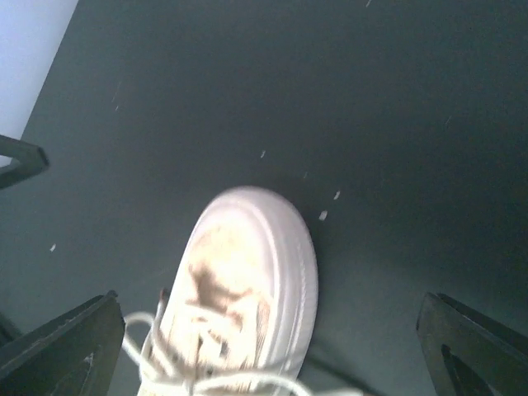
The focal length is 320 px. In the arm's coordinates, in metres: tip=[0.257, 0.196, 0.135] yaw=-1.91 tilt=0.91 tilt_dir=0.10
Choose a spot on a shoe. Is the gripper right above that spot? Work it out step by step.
Shoe: pixel (232, 330)
Going straight down, the gripper lands at: (368, 312)
Gap right in the image: about -0.070 m
Gap up in the image: about -0.011 m
Image right, in the arm's axes = (cos(yaw), sin(yaw)) = (cos(-1.91), sin(-1.91)) = (-0.333, -0.943)
Image up, in the arm's axes = (-sin(yaw), cos(yaw)) = (0.943, -0.333)
Move = gap right * image right + gap up * image up = -0.070 * (-0.333, -0.943) + (-0.011) * (0.943, -0.333) = (0.013, 0.070) m
Target = tip + move = (0.257, 0.196) + (0.013, 0.070) = (0.270, 0.266) m
Length of the move = sqrt(0.013^2 + 0.070^2) = 0.071 m
Lined up (within 0.02 m)? 0.071 >= 0.02, so no
